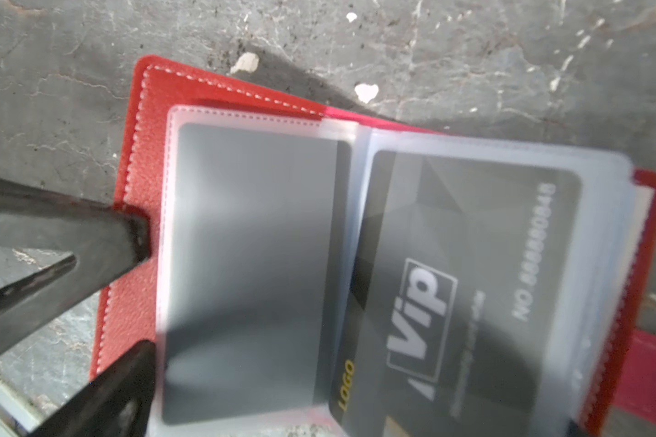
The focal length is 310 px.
Question: In which direction and by how much should the end effector translate sideways to align with the black credit card in centimetres?
Answer: 3.2 cm to the right

